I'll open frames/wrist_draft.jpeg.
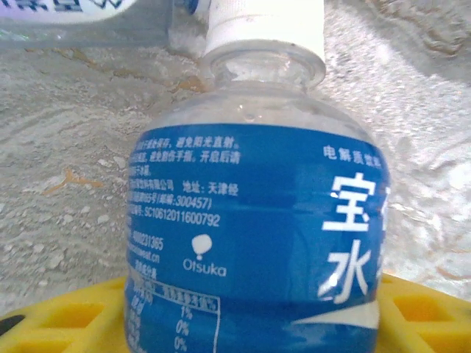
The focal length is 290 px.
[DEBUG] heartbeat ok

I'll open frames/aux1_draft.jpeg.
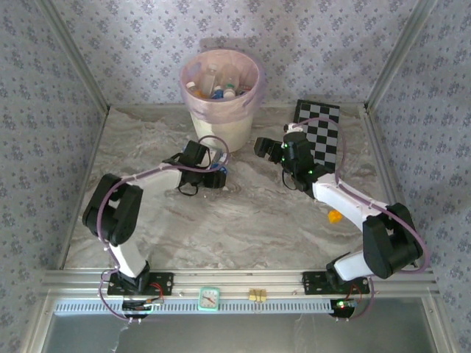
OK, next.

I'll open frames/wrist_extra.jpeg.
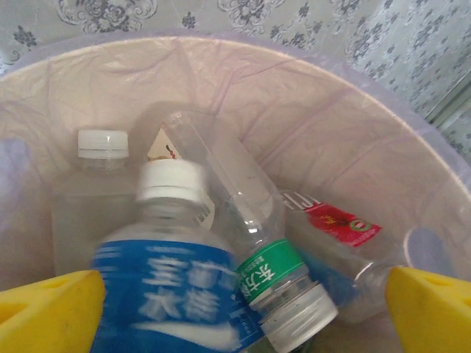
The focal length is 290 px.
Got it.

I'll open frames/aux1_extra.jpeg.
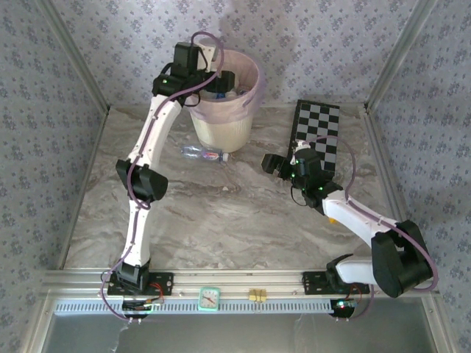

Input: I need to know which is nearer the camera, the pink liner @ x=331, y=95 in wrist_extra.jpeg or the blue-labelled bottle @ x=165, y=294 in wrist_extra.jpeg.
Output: The blue-labelled bottle
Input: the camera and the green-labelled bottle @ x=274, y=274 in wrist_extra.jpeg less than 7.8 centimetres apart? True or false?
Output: False
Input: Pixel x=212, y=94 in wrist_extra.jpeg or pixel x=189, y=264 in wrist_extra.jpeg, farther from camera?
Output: Pixel x=212, y=94 in wrist_extra.jpeg
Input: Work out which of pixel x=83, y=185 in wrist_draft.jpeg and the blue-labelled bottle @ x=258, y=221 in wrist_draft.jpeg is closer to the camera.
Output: The blue-labelled bottle @ x=258, y=221 in wrist_draft.jpeg
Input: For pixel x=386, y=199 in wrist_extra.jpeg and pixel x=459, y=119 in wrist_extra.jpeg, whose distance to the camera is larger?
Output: Pixel x=459, y=119 in wrist_extra.jpeg
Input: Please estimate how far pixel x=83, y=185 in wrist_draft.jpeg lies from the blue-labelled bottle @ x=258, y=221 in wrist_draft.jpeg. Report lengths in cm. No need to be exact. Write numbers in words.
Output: Nine centimetres
